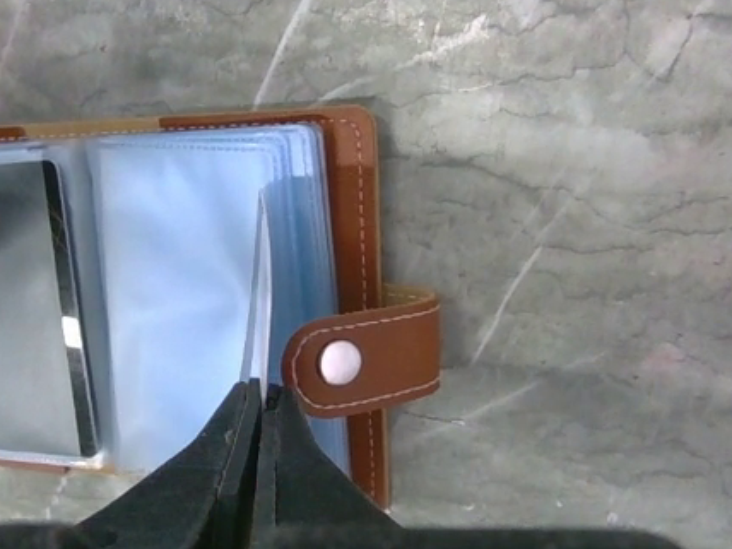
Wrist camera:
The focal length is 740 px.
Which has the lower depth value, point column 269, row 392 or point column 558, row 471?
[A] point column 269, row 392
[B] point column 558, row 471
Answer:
A
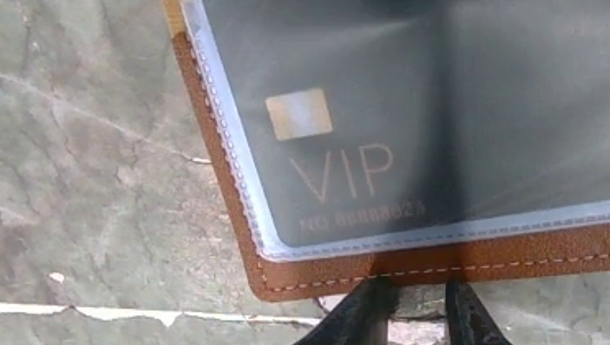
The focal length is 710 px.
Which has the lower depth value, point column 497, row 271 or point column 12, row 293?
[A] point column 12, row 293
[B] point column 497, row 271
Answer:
B
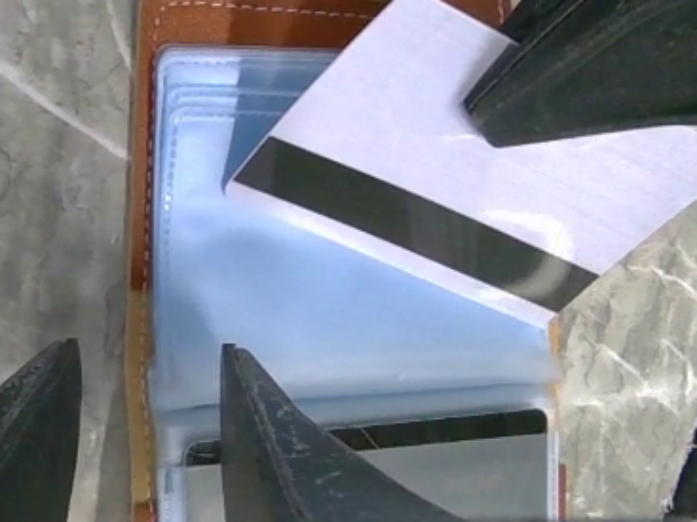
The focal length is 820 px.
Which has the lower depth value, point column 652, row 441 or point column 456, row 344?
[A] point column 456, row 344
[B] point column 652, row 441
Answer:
A
